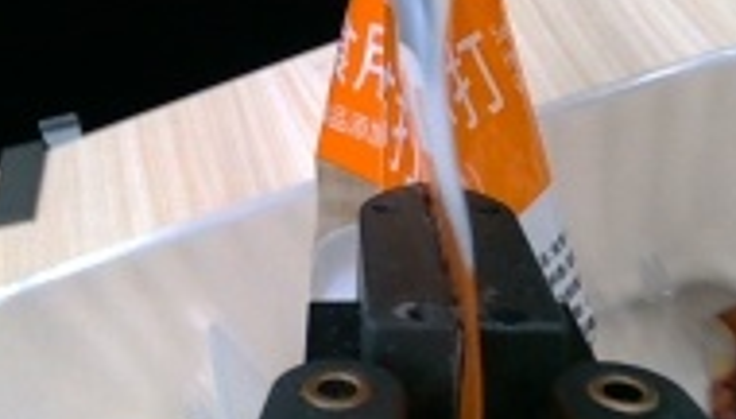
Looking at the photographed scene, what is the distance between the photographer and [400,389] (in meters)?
0.071

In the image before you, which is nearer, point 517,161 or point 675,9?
point 517,161

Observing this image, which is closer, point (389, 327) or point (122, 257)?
point (389, 327)

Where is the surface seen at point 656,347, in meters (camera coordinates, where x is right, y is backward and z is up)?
(0.090, -0.267, -0.043)

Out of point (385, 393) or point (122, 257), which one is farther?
point (122, 257)

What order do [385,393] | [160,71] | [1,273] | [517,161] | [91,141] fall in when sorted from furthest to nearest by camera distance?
[160,71] > [91,141] > [1,273] > [517,161] > [385,393]

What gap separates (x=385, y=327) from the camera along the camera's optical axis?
0.251 feet

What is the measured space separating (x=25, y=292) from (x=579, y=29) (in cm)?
24.8

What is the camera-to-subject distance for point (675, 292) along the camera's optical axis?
0.903ft

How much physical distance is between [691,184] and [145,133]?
0.230 meters

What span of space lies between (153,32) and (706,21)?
65.1cm

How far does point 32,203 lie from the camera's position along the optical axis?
35.7 centimetres

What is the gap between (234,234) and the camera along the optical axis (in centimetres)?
21.6

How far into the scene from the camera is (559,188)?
232 mm

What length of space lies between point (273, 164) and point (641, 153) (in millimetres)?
159

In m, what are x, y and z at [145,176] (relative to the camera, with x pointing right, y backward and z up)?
(-0.095, -0.355, 0.014)

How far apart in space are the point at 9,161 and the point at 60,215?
1.82 inches

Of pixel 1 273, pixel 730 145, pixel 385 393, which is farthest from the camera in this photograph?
pixel 1 273

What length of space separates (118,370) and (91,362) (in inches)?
0.40

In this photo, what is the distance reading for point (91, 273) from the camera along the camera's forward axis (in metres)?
0.213

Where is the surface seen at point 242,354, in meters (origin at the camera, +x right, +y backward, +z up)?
(-0.037, -0.249, -0.043)

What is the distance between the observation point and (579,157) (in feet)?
0.740

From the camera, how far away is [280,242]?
221 mm
